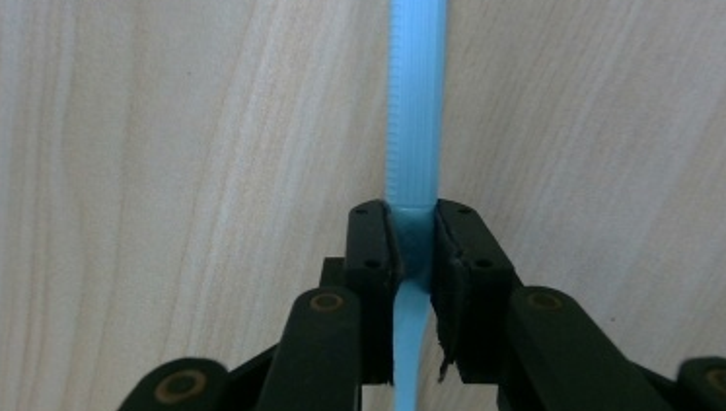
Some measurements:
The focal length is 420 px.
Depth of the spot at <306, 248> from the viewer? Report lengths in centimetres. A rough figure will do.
Roughly 12 centimetres.
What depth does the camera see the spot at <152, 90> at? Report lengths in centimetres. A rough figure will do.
Roughly 11 centimetres.
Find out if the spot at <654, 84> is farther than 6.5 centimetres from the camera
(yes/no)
Yes.
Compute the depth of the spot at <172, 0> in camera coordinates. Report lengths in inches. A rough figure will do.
Roughly 4 inches.
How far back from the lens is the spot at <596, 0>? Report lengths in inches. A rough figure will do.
Roughly 4 inches.
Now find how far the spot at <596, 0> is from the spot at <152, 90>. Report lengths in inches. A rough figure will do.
Roughly 4 inches.
